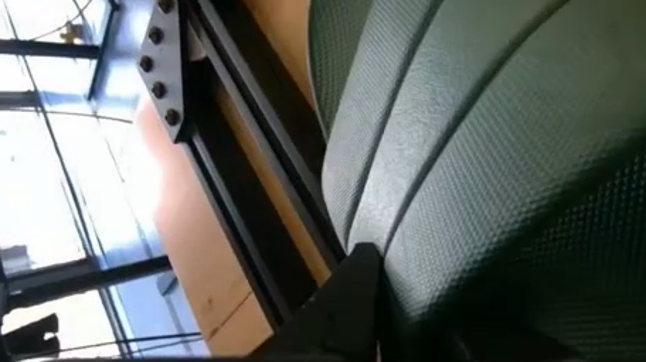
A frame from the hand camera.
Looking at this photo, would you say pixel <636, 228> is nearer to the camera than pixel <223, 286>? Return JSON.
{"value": true}
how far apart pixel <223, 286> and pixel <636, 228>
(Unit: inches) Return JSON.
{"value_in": 9.2}
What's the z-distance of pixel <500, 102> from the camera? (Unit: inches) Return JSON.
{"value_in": 3.1}
